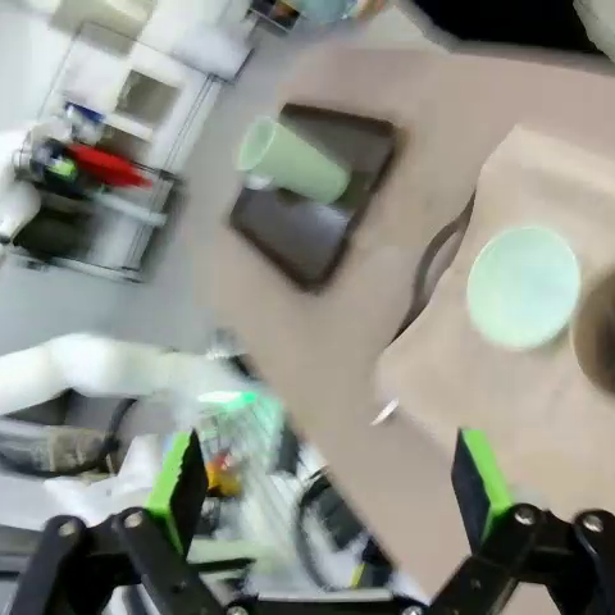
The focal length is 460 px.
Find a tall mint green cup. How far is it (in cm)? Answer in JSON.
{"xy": [274, 153], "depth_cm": 60.4}
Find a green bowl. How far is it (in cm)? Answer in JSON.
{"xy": [525, 274], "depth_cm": 39.7}
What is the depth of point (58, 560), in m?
0.076
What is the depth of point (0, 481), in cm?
100.3
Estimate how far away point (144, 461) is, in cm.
121.2
